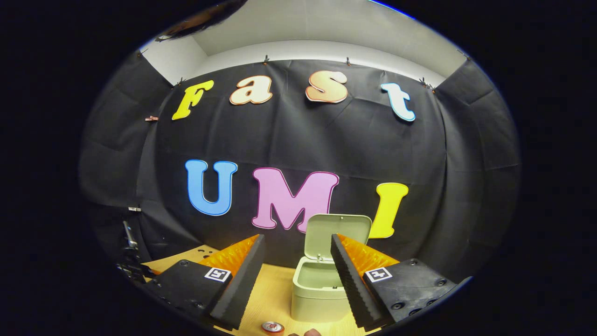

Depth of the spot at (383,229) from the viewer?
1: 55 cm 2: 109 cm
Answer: 1
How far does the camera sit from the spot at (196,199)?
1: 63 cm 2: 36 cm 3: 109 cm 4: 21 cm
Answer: 1
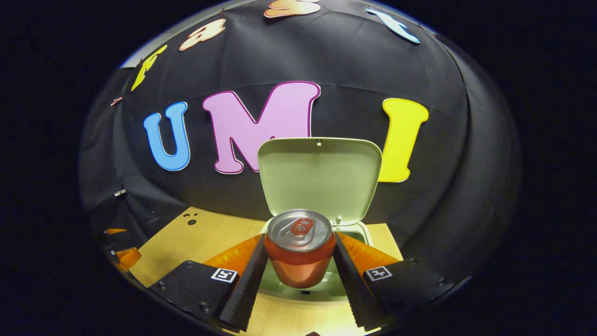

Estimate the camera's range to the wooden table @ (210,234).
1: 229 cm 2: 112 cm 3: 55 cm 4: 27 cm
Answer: 3
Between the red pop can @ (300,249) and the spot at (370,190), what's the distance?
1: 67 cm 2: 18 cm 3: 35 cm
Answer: 2
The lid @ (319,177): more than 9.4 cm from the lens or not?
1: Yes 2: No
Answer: 1
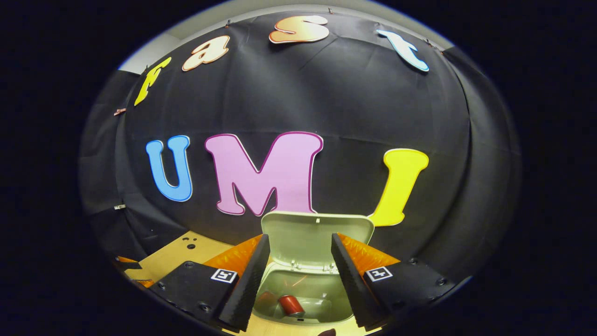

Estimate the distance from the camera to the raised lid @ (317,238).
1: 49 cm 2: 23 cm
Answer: 2
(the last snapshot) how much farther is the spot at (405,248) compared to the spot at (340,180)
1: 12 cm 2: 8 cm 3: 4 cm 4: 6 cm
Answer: 2
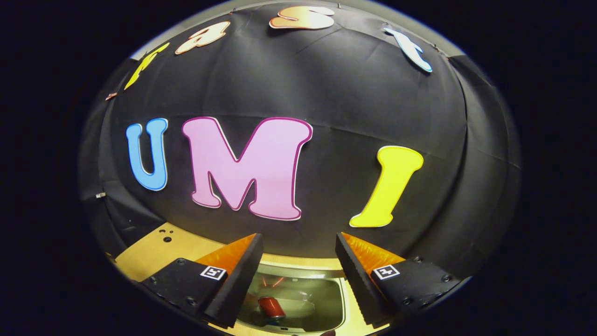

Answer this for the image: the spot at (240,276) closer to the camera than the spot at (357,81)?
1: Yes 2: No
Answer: 1
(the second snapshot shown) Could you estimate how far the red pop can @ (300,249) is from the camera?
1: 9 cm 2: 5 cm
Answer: 1
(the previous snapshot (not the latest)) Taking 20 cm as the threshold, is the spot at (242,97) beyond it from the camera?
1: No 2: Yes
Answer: 2
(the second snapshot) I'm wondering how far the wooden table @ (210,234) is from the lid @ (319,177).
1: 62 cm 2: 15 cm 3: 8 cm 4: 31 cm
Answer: 1
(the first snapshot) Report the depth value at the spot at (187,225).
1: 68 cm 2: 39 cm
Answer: 1
